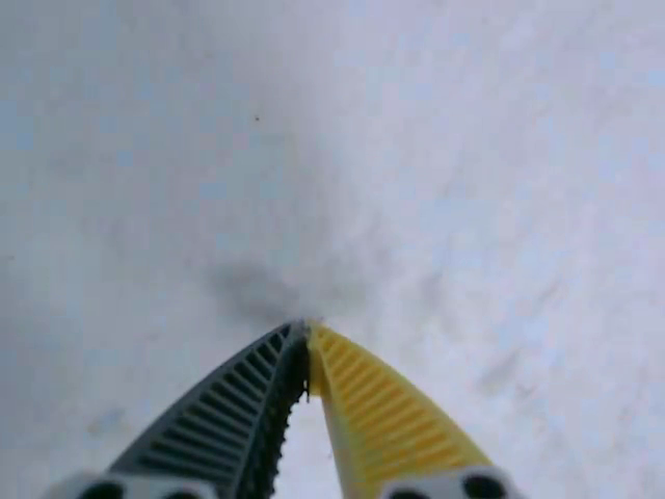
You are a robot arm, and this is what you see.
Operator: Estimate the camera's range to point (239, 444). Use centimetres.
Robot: I'd say 8.7 cm.
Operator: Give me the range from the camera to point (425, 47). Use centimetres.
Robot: The camera is 12.0 cm from point (425, 47).
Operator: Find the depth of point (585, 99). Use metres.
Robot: Somewhere near 0.125 m.
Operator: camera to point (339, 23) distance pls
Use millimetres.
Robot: That's 117 mm.
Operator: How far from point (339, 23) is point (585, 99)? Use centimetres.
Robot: About 6.8 cm apart.
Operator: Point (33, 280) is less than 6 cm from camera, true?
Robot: nope
